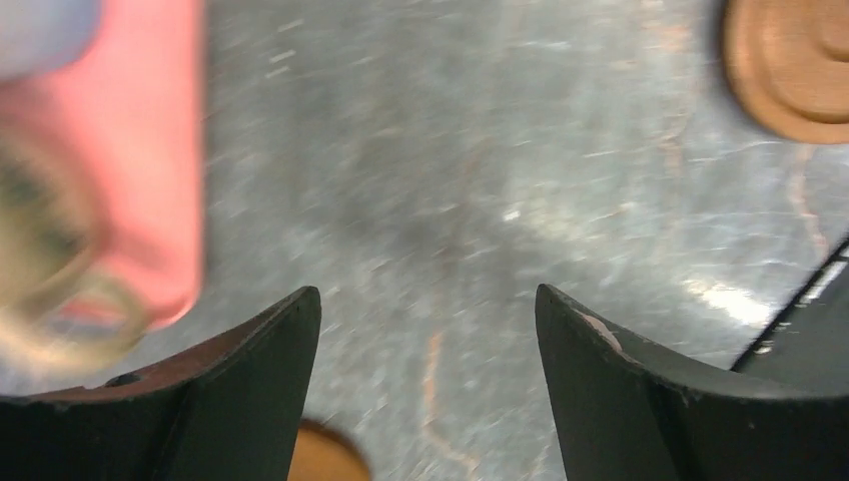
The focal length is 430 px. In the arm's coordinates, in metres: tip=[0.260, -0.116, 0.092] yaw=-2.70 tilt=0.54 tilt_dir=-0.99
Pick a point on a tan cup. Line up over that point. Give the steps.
Tan cup: at (51, 229)
Spot straight below the gripper: (439, 225)
Gap right in the picture ~ -0.156 m
Gap up in the picture ~ 0.013 m
Picture right, in the arm's axes = (cos(yaw), sin(yaw)) = (cos(-2.70), sin(-2.70)) = (-0.904, -0.427)
Picture up, in the arm's axes = (-sin(yaw), cos(yaw)) = (0.427, -0.904)
Move = gap right * picture right + gap up * picture up = -0.156 * (-0.904, -0.427) + 0.013 * (0.427, -0.904) = (0.147, 0.055) m
Goal = tip + move = (0.260, -0.116) + (0.147, 0.055) = (0.407, -0.061) m
Distance to move = sqrt(0.147**2 + 0.055**2) = 0.157 m
Lined up before the move (within 0.02 m)? 0.157 >= 0.02, so no
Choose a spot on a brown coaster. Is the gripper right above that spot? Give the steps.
Brown coaster: at (785, 52)
Spot straight below the gripper: (439, 225)
Gap right in the picture ~ 0.147 m
Gap up in the picture ~ 0.081 m
Picture right, in the arm's axes = (cos(yaw), sin(yaw)) = (cos(-2.70), sin(-2.70)) = (-0.904, -0.427)
Picture up, in the arm's axes = (-sin(yaw), cos(yaw)) = (0.427, -0.904)
Move = gap right * picture right + gap up * picture up = 0.147 * (-0.904, -0.427) + 0.081 * (0.427, -0.904) = (-0.098, -0.136) m
Goal = tip + move = (0.260, -0.116) + (-0.098, -0.136) = (0.162, -0.252) m
Distance to move = sqrt((-0.098)**2 + (-0.136)**2) = 0.168 m
Lined up (within 0.02 m)? 0.168 >= 0.02, so no
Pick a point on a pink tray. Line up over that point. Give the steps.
Pink tray: at (116, 105)
Spot straight below the gripper: (439, 225)
Gap right in the picture ~ -0.153 m
Gap up in the picture ~ 0.059 m
Picture right, in the arm's axes = (cos(yaw), sin(yaw)) = (cos(-2.70), sin(-2.70)) = (-0.904, -0.427)
Picture up, in the arm's axes = (-sin(yaw), cos(yaw)) = (0.427, -0.904)
Move = gap right * picture right + gap up * picture up = -0.153 * (-0.904, -0.427) + 0.059 * (0.427, -0.904) = (0.164, 0.012) m
Goal = tip + move = (0.260, -0.116) + (0.164, 0.012) = (0.424, -0.104) m
Distance to move = sqrt(0.164**2 + 0.012**2) = 0.164 m
Lined up before the move (within 0.02 m)? 0.164 >= 0.02, so no
